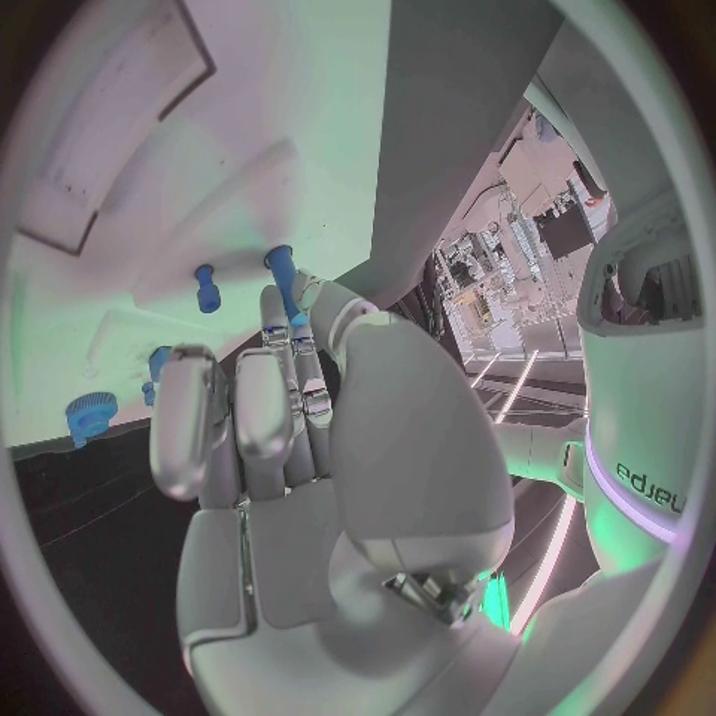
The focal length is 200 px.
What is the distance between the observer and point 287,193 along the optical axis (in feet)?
0.306

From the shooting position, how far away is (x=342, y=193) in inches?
4.62

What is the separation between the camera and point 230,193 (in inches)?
2.79

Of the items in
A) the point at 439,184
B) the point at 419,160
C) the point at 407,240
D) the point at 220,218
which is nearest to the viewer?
the point at 220,218

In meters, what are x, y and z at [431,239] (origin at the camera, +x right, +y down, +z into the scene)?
(0.134, -0.155, 0.296)

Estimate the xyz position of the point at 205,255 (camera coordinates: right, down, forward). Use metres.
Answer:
(-0.081, -0.045, 0.089)

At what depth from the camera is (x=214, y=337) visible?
170 millimetres

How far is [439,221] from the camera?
245 mm

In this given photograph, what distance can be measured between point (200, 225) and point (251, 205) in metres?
0.027

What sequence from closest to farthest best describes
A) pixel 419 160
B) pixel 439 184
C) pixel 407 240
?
pixel 419 160
pixel 439 184
pixel 407 240

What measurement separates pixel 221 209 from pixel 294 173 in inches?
1.55

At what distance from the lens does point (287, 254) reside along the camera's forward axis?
12.3 cm

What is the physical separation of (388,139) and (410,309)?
612 mm

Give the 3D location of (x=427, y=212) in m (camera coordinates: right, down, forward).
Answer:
(0.091, -0.138, 0.207)

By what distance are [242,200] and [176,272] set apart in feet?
0.165

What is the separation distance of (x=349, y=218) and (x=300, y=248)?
0.144ft

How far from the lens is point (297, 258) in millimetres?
152

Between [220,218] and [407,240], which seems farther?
[407,240]

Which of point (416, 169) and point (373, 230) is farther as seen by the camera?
point (373, 230)

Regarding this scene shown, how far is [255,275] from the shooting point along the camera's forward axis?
0.445 ft

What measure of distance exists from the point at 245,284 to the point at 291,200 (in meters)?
0.065

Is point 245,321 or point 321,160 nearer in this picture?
point 321,160

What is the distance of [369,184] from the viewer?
0.123 meters
